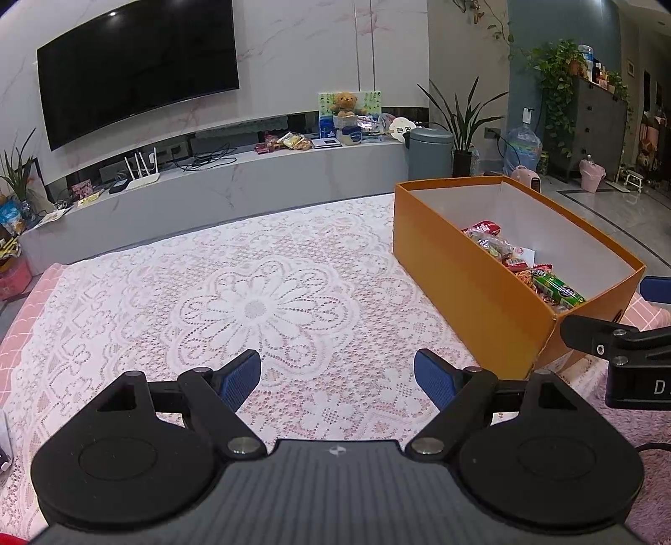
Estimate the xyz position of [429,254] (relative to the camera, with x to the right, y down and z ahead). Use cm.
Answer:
(10.9, -3.2, 35.9)

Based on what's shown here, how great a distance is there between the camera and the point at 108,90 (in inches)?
42.48

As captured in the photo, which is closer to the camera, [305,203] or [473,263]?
[473,263]

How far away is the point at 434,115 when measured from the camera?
1.772 metres

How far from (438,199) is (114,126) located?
180.4 cm

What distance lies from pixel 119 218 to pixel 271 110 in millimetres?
1027

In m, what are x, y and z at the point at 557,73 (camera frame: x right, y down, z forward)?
(1.703, -1.603, 1.549)

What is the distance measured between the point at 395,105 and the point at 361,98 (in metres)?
0.241

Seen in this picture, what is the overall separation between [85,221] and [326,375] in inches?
68.70

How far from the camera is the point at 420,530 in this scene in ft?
0.127

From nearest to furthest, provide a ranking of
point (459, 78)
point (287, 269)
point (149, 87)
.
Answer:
point (287, 269) < point (149, 87) < point (459, 78)

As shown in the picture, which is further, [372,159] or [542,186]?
[542,186]

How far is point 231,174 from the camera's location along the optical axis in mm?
1443

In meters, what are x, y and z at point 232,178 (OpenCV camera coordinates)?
(-0.529, -0.520, 1.457)

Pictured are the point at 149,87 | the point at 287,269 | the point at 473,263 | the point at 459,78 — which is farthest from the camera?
the point at 459,78

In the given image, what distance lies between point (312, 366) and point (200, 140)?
1725mm

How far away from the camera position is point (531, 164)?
1.887 m

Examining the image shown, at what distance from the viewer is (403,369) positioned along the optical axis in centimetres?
30.1

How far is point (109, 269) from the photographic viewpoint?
1.622 feet

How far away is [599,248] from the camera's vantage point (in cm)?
29.7

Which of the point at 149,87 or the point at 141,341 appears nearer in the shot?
the point at 141,341

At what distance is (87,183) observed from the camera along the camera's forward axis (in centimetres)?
139.7

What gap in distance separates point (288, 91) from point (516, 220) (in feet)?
5.009
